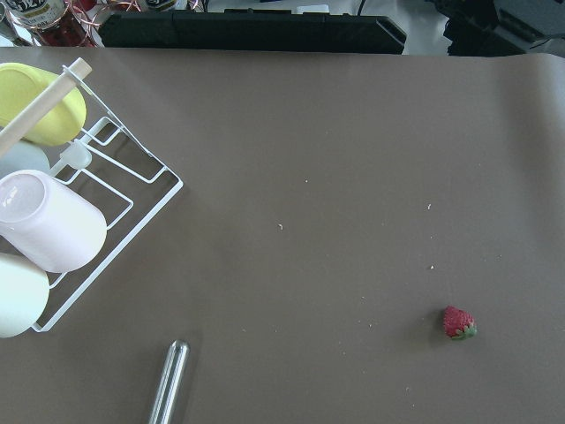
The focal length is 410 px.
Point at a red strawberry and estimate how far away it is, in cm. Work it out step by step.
Pixel: (460, 327)
Edges: (459, 309), (459, 339)
Size in pixels = 339 - 309 = 30 px
Physical size ~ 3.1 cm
Distance = focal length * physical size / size in pixels = 410 * 3.1 / 30 = 42.4 cm
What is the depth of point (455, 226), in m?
0.478
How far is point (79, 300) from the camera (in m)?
0.464
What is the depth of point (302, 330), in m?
0.453
